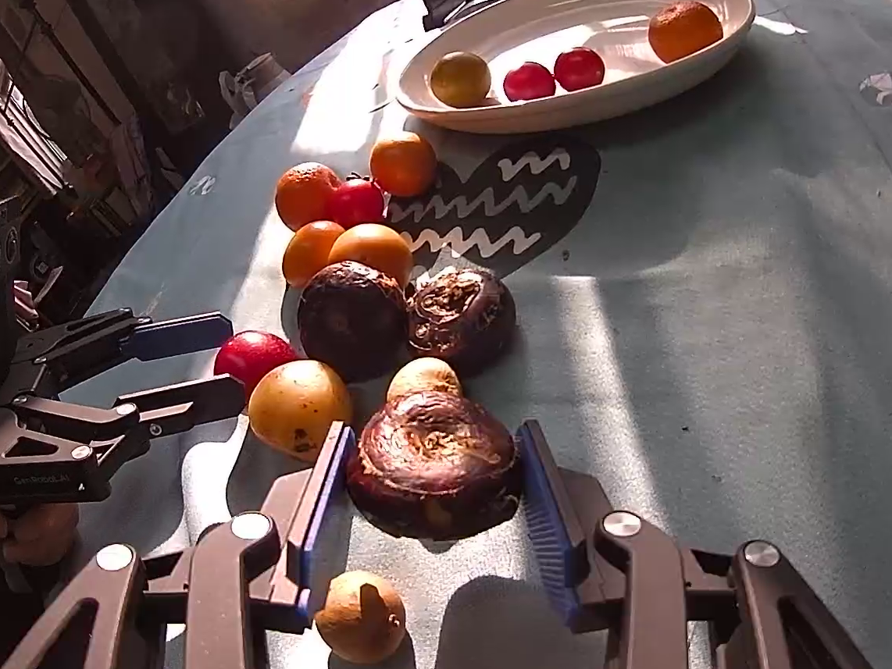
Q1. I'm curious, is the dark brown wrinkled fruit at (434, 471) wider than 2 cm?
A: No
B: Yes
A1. B

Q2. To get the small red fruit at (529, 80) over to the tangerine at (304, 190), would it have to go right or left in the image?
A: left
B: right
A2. A

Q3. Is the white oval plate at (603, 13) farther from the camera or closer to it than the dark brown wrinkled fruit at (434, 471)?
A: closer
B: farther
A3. B

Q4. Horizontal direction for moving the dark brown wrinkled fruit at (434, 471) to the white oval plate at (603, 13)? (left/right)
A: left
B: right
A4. B

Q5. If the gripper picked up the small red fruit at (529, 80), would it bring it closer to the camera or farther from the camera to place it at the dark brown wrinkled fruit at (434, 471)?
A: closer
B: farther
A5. A

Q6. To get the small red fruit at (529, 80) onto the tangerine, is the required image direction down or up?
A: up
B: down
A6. B

